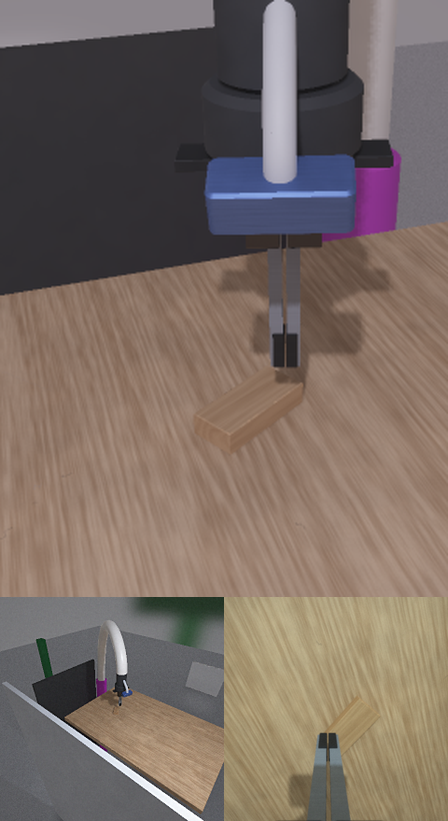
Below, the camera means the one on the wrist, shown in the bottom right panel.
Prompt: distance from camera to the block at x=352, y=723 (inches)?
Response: 6.6

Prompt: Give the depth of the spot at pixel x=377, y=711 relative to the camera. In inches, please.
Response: 7.1

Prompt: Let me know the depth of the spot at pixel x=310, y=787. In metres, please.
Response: 0.212

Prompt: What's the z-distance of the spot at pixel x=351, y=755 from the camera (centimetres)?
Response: 19.8

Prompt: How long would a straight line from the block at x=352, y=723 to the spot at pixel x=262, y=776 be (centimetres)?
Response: 14.3

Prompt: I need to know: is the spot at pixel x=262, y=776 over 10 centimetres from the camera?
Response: yes

